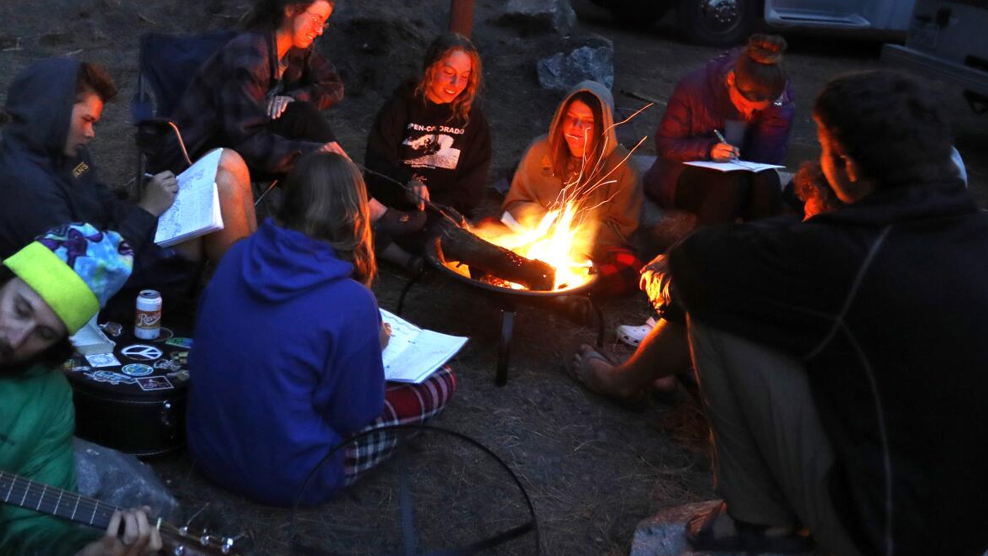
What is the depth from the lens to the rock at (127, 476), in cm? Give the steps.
Edges: (74, 467), (178, 502)
Real span parallel to the image plane ≈ 30.4 cm
Span in pixels = √((178 − 74)² + (502 − 467)²) = 110 px
Focal length ≈ 970 px
Distance from the camera = focal length × real span ÷ span in pixels = 970 × 30.4 ÷ 110 = 268.1 cm
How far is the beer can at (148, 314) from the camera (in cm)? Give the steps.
Edges: (150, 289), (146, 340)
Real span parallel to the image plane ≈ 17.3 cm
Span in pixels = √((150 − 146)² + (340 − 289)²) = 51 px
Distance from the camera = focal length × real span ÷ span in pixels = 970 × 17.3 ÷ 51 = 329.0 cm
